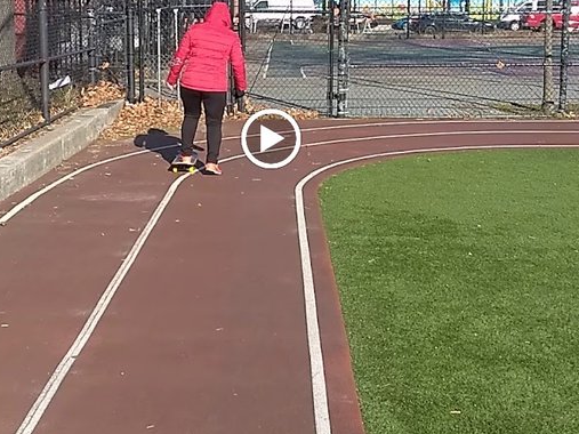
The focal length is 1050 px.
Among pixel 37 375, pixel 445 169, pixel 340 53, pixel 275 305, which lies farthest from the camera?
pixel 340 53

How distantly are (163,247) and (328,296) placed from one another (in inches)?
72.4

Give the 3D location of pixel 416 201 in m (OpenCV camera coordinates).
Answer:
(1.23, -0.15, 10.24)

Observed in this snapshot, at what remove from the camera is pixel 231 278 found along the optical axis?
7.49m

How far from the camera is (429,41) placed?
39.0 meters

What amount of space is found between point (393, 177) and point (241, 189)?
1854 mm

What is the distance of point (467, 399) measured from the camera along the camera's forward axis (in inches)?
205

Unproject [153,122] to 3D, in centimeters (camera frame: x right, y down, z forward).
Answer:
(-205, -142, 1581)

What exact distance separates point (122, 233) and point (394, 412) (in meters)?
4.27

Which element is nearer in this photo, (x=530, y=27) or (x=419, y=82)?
(x=419, y=82)

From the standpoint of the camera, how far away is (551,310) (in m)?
6.71

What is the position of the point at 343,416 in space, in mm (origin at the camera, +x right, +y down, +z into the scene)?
(258, 960, 5071)

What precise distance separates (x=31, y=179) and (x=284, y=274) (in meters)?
4.30

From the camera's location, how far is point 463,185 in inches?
439

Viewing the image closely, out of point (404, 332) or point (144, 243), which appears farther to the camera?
point (144, 243)

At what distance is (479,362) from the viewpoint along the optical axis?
5.73 m

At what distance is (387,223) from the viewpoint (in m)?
9.24

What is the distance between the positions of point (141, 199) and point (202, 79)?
1.71 meters

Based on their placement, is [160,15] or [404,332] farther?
[160,15]

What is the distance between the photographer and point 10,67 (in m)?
11.4

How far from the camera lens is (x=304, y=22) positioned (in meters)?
38.3

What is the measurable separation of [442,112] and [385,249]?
10280 millimetres

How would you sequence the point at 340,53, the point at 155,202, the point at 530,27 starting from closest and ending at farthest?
the point at 155,202 → the point at 340,53 → the point at 530,27
